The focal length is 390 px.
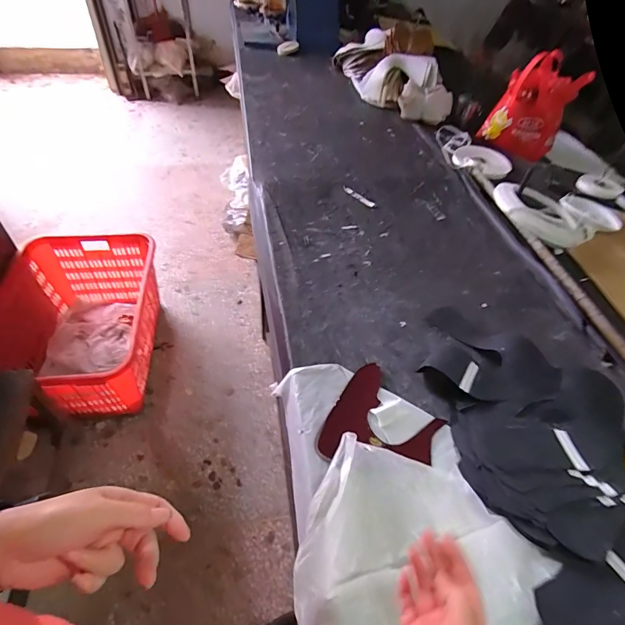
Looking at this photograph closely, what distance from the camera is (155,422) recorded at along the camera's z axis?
51.90 inches

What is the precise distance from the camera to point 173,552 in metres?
1.06

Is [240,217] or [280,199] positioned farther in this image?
[240,217]

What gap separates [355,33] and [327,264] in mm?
1693

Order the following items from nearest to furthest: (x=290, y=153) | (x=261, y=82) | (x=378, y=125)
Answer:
1. (x=290, y=153)
2. (x=378, y=125)
3. (x=261, y=82)

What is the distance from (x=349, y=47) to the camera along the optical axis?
65.42 inches

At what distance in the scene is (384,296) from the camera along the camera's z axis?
81.4 centimetres

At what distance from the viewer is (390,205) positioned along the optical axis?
1.00 metres

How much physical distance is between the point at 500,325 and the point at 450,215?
0.36 metres

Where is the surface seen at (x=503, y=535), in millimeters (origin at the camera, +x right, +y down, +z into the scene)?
(253, 295, 512)

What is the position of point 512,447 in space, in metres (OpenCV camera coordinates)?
(0.291, 0.196, 0.562)

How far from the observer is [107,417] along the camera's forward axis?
51.53 inches

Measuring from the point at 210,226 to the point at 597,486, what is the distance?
6.595 ft

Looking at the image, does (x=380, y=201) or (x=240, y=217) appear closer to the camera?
(x=380, y=201)

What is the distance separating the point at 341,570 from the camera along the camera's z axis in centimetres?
48.0

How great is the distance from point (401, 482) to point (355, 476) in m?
0.07

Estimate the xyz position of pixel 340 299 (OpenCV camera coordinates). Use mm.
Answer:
(59, -28, 806)

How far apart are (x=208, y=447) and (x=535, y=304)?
103.7 cm

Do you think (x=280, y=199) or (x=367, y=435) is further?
(x=280, y=199)

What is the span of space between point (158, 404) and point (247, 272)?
2.374ft

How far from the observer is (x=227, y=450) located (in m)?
1.27

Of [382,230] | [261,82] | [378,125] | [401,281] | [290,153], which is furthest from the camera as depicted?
[261,82]

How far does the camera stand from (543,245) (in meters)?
0.86
